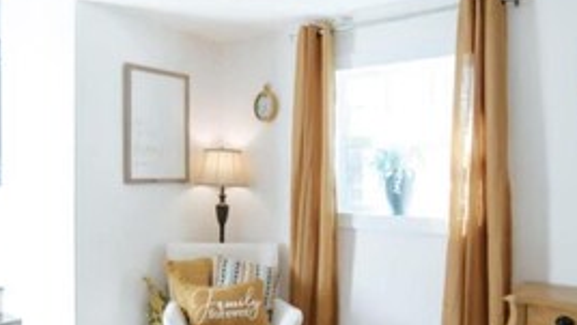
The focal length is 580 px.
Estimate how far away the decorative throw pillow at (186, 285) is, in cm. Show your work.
Edge pixels: (182, 258), (182, 307)
Real size ~ 30.1 cm
Size in pixels = 307 - 258 = 49 px
Distance from the camera = focal length * real size / size in pixels = 580 * 30.1 / 49 = 356.3 cm
